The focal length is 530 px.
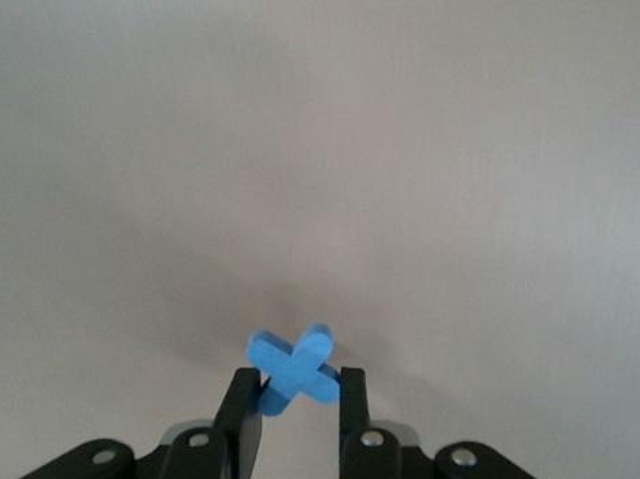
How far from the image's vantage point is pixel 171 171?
176 millimetres

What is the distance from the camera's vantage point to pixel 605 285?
6.89 inches

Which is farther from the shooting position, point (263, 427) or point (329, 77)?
point (263, 427)

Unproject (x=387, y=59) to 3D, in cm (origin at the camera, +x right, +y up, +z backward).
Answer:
(2.1, 5.7, -16.6)

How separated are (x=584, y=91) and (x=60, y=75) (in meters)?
0.169

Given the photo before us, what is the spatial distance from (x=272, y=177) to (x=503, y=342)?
0.096 metres

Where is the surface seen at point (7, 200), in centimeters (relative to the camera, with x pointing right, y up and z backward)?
(-10.6, 1.3, -18.1)

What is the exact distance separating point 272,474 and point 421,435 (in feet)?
0.182

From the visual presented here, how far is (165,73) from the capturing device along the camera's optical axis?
170mm

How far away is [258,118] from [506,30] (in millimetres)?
83

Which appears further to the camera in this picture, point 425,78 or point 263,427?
point 263,427

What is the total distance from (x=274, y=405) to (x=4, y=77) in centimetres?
13.7

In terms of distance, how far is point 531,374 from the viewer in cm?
18.2

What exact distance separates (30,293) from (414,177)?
0.138 m

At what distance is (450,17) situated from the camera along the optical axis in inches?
6.39

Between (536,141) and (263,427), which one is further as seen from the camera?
(263,427)

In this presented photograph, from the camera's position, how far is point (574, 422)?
18.4 centimetres

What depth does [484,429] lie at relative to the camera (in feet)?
0.612

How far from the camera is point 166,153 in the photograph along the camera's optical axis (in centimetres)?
17.5

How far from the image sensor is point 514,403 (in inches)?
7.25

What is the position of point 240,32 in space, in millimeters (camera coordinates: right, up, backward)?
(-25, 66, -167)
